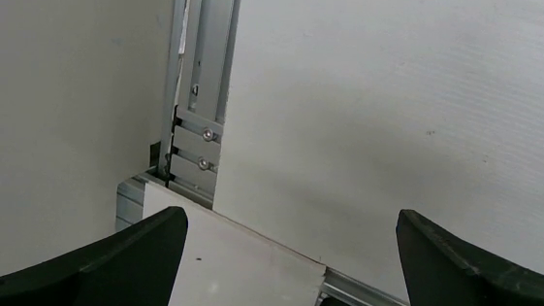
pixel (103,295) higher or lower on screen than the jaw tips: lower
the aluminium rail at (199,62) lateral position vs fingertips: 3.3in to the left
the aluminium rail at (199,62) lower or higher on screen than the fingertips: higher
